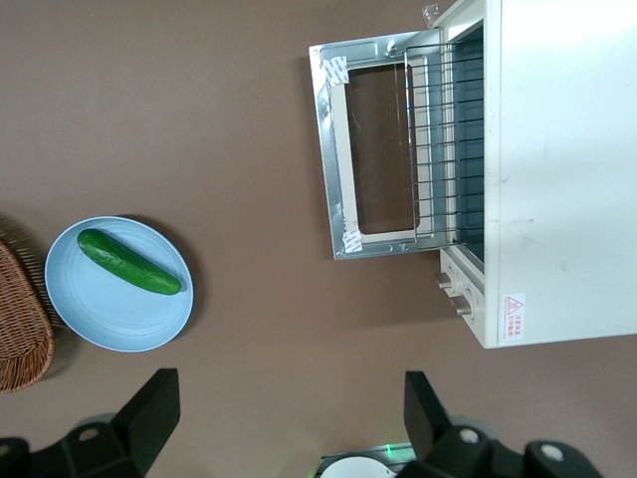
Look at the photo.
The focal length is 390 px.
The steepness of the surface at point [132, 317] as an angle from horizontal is 3°.
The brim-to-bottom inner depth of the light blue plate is 2.0 cm.
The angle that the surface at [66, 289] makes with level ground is 28°.
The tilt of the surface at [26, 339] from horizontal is 8°.
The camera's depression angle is 73°.
